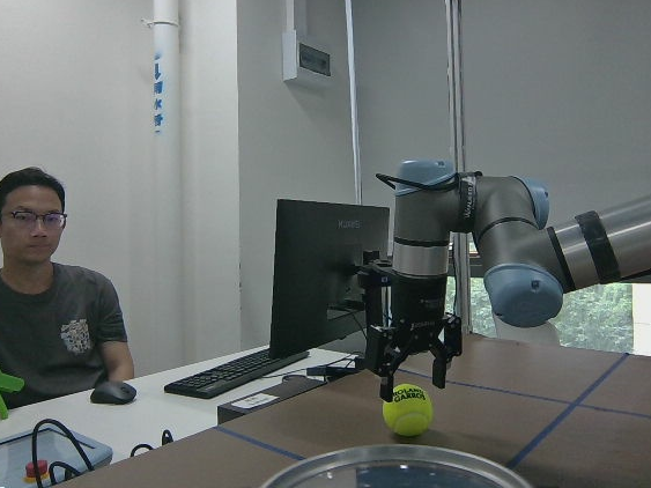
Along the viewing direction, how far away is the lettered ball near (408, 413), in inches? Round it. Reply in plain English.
28 in, roughly.
